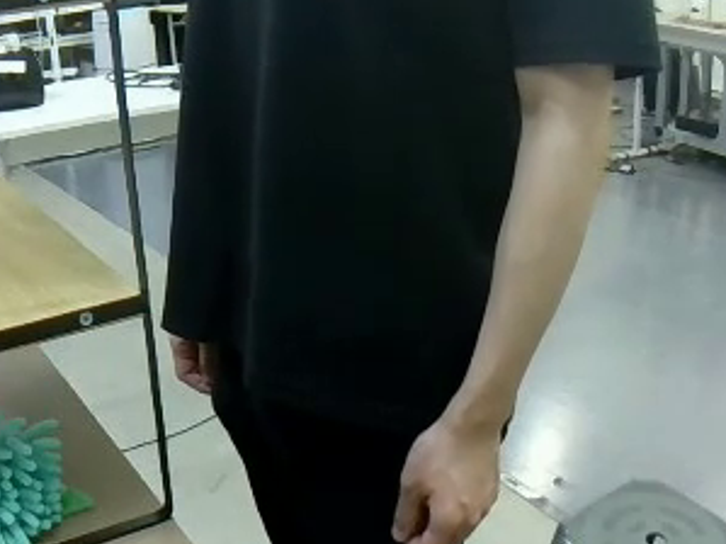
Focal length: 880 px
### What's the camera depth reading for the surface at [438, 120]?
58.1 cm

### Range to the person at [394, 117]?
58.5 cm

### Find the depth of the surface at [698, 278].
318.0 cm

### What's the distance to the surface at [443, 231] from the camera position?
60.5 cm

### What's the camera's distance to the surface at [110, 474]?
59.1 cm

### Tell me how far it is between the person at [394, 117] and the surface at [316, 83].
6.0 cm

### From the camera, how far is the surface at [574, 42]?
51.9 cm

